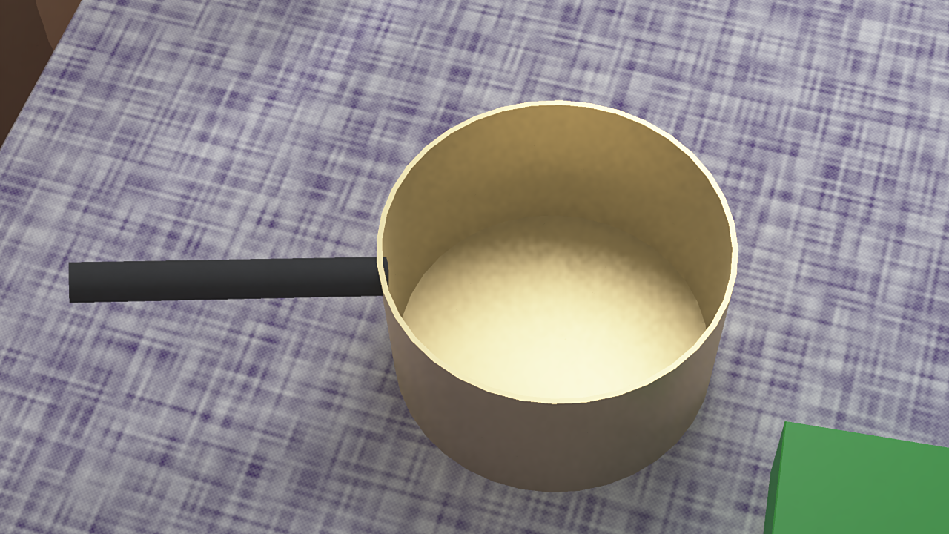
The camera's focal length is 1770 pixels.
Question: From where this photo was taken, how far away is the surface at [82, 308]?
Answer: 110.1 centimetres

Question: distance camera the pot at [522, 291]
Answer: 109.7 centimetres

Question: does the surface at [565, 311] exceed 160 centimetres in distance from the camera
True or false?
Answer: False

